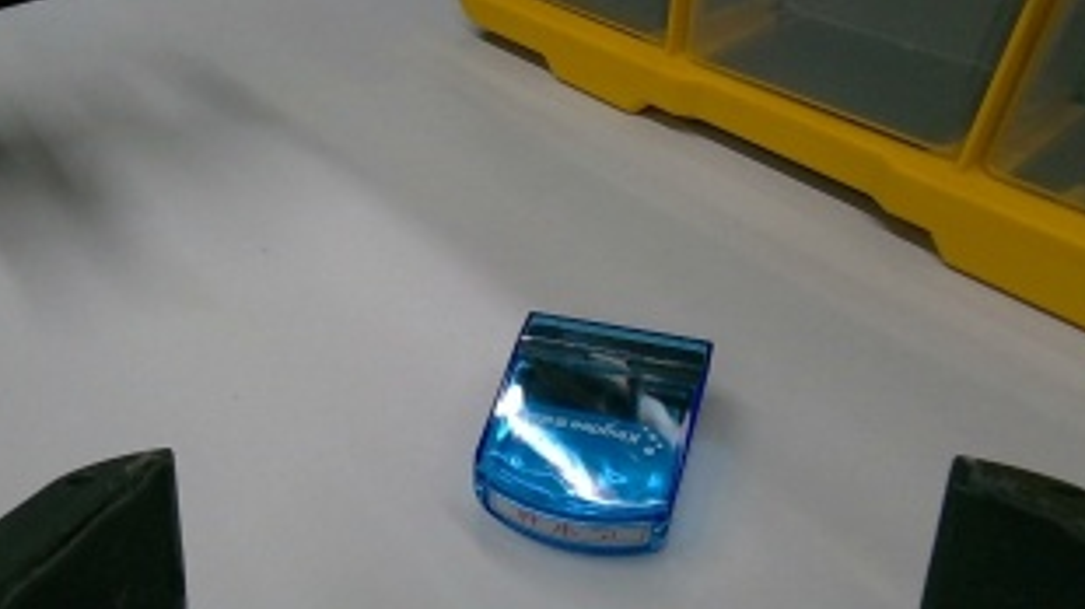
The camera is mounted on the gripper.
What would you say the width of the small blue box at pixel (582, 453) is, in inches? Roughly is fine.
Looks like 2 inches.
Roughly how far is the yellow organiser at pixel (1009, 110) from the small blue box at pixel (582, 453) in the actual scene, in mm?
163 millimeters or so.
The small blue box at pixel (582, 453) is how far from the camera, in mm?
Its depth is about 177 millimeters.
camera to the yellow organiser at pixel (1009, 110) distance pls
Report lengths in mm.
Roughly 214 millimeters from the viewpoint.
